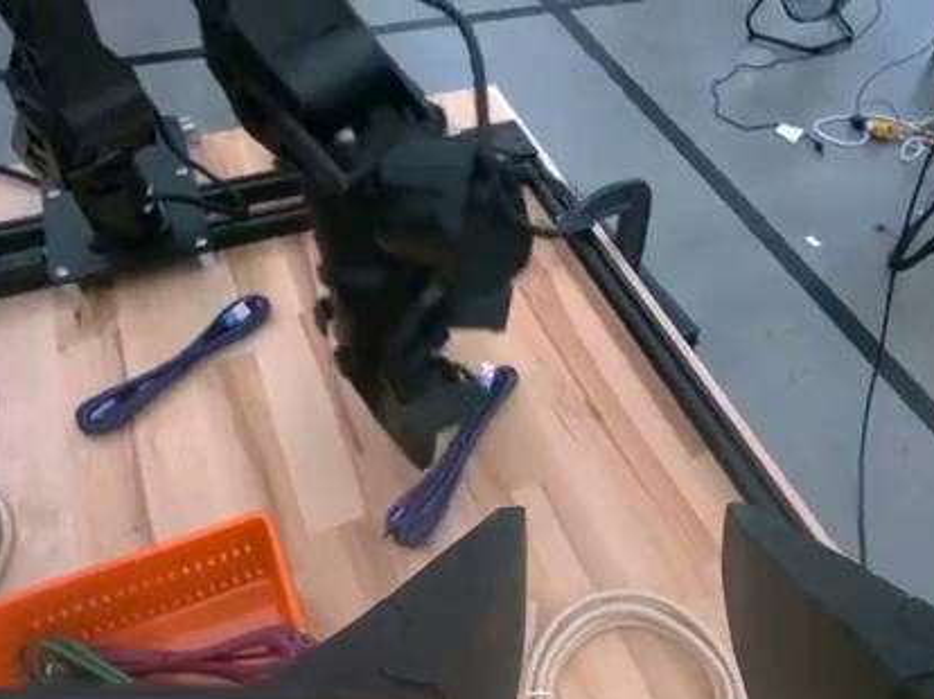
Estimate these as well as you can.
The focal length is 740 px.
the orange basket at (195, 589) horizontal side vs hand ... left
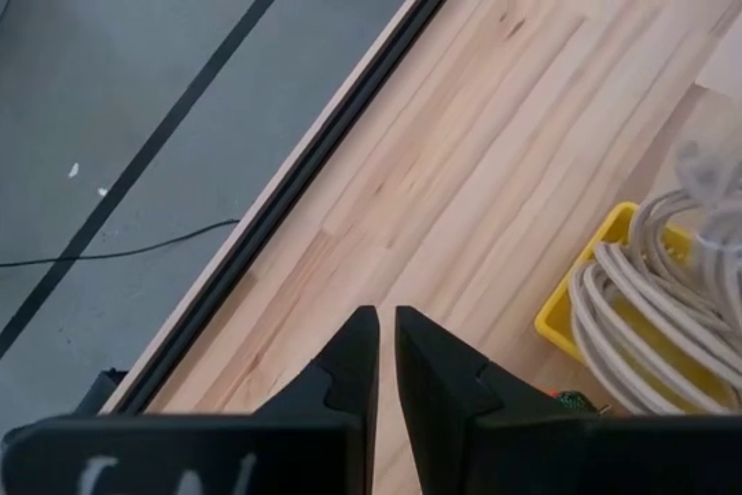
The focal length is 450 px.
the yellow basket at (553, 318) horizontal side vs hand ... right
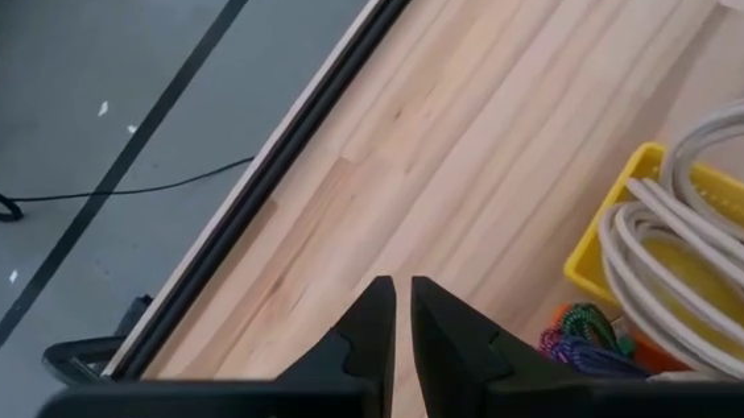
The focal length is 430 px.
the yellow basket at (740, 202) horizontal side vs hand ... right
